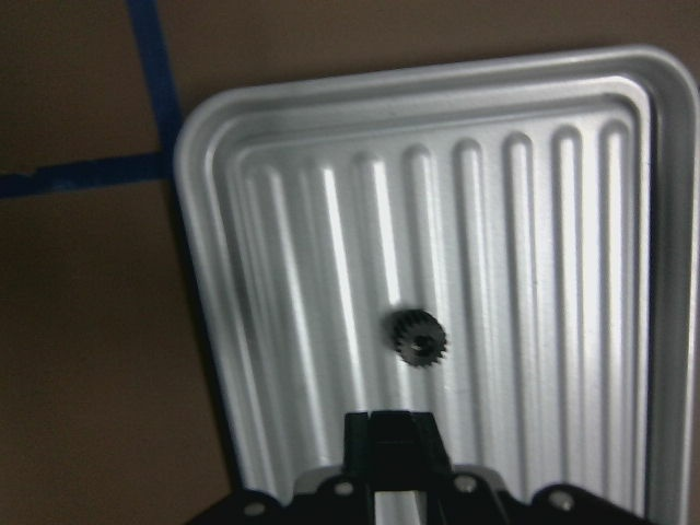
**Please tell me the depth of the gear as seen from the camera. Give it in mm. Tell me briefly.**
207 millimetres from the camera.

**Check whether the width of the gear is under 9 millimetres. True or false?**
false

